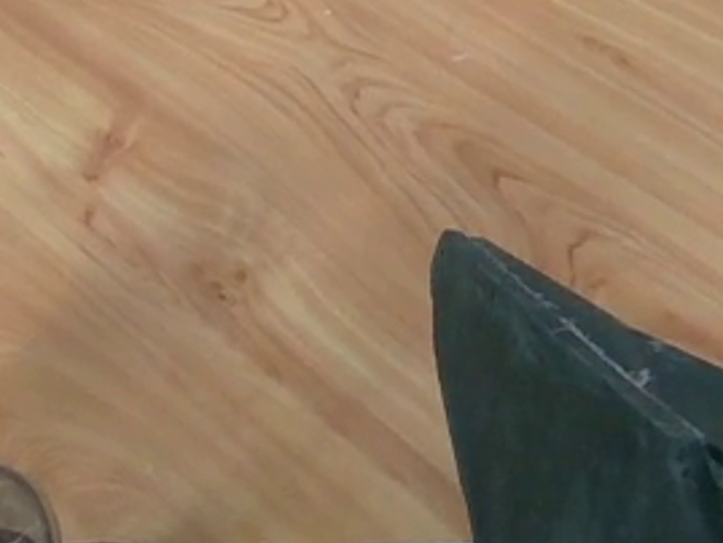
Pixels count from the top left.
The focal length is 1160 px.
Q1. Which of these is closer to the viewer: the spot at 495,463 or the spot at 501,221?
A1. spot at 495,463

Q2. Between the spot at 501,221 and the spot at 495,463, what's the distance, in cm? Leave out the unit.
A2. 33.9

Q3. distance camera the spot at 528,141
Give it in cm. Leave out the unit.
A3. 47.4

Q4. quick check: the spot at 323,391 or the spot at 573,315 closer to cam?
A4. spot at 573,315

